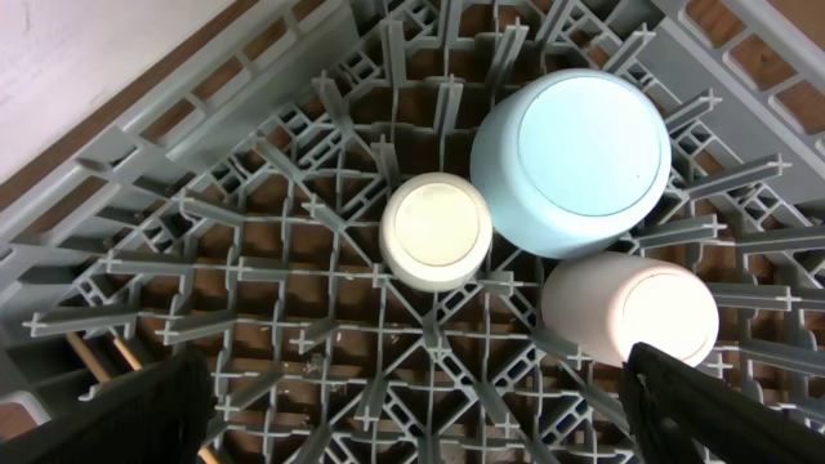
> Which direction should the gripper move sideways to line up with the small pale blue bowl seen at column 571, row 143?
right
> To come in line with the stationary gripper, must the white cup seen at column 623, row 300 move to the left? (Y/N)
Y
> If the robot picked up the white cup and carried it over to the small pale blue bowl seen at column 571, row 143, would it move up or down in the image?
up
